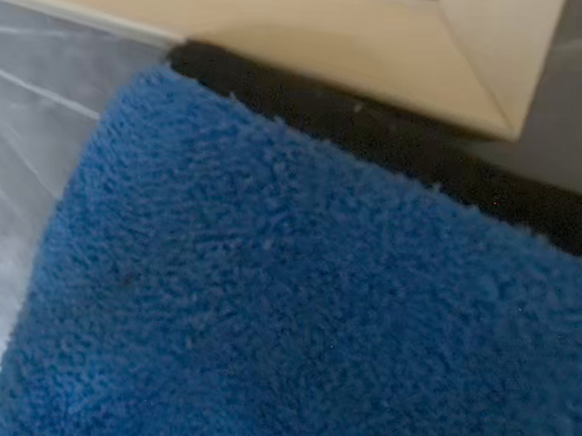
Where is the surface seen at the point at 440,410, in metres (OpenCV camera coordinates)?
(0.023, 0.030, 0.112)

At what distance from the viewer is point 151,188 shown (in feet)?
0.347

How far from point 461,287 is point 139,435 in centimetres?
6.1

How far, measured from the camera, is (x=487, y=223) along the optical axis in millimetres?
112

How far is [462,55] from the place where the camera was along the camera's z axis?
0.120 metres

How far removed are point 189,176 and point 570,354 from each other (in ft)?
0.221

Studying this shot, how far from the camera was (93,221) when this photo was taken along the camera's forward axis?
0.348 ft

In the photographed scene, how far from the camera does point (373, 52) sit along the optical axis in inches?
4.65

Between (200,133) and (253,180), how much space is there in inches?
0.49

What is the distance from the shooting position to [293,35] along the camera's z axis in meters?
0.116

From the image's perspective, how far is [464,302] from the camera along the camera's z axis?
0.111m

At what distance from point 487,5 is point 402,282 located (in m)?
0.051

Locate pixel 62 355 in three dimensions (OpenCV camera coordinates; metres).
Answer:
(-0.043, 0.025, 0.106)

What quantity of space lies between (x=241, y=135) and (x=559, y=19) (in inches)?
2.53

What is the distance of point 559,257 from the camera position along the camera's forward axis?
0.113m

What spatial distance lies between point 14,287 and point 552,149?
0.388 ft

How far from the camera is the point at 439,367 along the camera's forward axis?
11.2 centimetres

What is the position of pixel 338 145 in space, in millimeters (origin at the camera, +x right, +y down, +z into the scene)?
(8, -13, 116)
